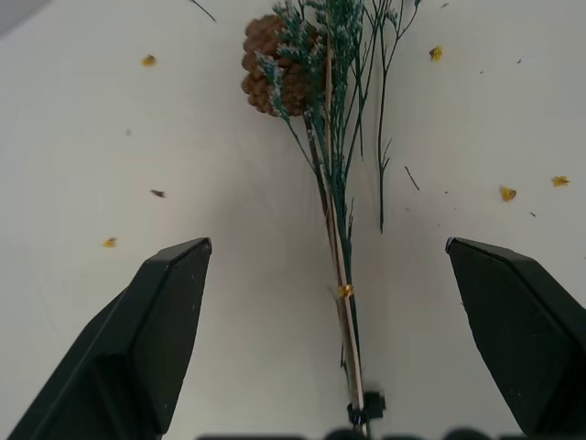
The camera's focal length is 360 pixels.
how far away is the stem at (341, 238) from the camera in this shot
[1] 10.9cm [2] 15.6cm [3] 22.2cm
2
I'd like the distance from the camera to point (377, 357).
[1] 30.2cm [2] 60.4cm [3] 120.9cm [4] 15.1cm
4
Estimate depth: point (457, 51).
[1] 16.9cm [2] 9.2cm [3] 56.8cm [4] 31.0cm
1
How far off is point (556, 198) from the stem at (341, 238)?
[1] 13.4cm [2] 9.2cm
2
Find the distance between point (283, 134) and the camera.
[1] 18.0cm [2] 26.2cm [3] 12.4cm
1
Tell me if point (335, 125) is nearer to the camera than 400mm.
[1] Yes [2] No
1
